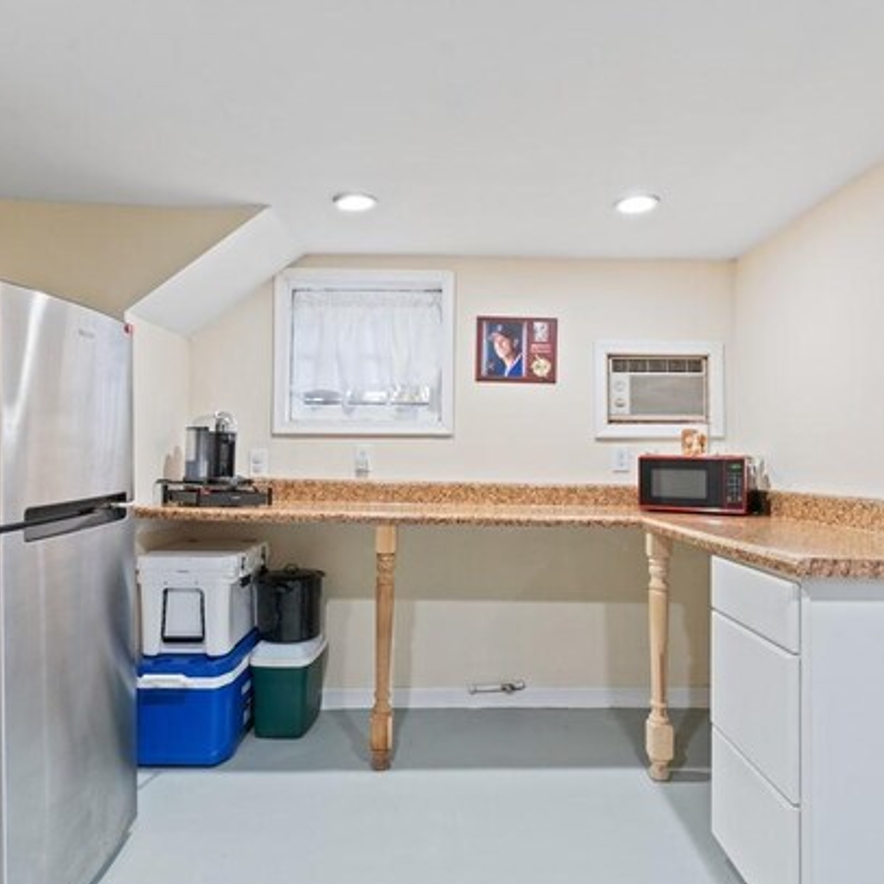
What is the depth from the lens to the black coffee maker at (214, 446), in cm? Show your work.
Opposite edges: (216, 412), (216, 480)
True size parallel to the image plane ≈ 27.5 cm
Apparent size = 480 - 412 = 68 px
Focal length ≈ 680 px
Distance from the camera = focal length × true size / apparent size = 680 × 27.5 / 68 = 275.0 cm
